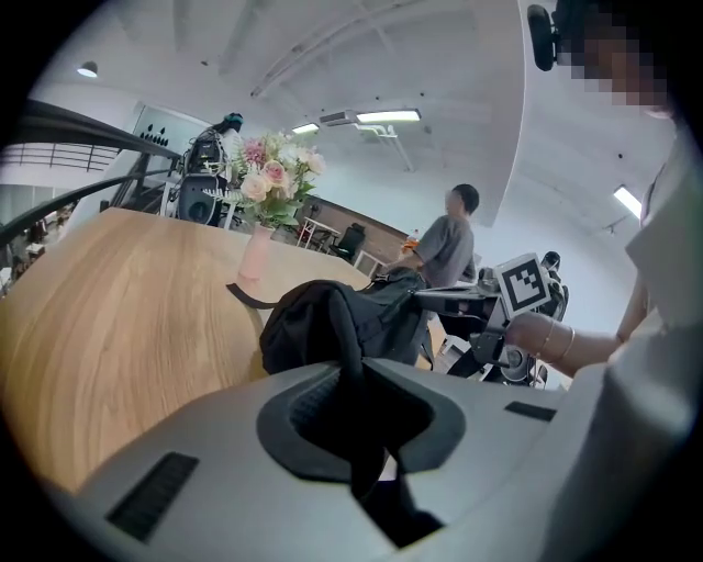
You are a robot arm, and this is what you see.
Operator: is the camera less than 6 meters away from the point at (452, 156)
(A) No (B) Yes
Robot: (B)
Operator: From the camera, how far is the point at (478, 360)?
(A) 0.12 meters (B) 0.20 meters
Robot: (B)
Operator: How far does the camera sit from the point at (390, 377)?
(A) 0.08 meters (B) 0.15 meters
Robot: (A)
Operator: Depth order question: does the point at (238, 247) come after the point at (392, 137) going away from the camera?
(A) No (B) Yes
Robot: (A)
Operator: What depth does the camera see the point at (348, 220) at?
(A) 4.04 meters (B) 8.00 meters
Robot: (A)
